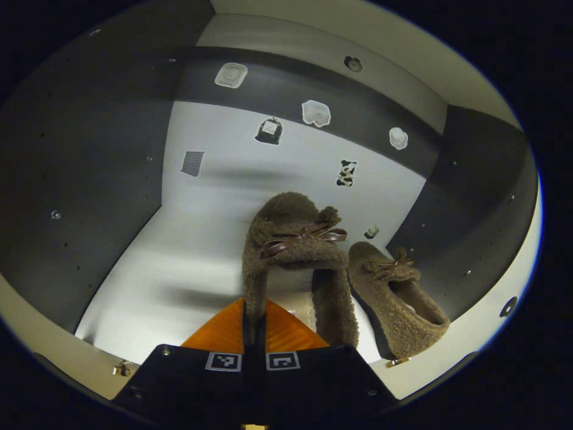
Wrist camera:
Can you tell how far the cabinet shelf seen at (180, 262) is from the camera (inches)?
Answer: Depth: 7.9 in.
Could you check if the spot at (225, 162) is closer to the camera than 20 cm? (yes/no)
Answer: no
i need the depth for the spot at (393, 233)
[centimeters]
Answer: 40.8 cm, roughly.
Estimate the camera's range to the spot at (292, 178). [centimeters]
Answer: It's roughly 29.8 cm from the lens.
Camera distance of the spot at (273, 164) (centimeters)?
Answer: I'd estimate 28.0 cm.
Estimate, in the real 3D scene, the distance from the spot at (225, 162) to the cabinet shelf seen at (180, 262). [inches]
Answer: Just about 6.8 in.
